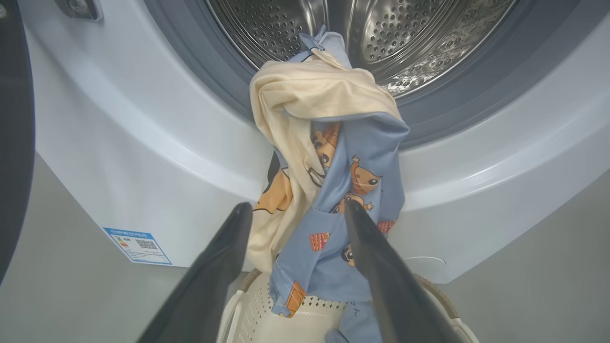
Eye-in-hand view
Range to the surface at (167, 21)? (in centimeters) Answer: It's about 15.2 cm away.
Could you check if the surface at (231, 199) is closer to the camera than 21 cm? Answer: nope
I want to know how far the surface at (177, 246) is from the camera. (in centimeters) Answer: Around 33.1 cm.
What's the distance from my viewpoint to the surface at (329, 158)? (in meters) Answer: 0.204 m.
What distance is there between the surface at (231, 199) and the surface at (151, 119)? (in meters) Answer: About 0.110 m apart.
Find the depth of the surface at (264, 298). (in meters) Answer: About 0.324 m.
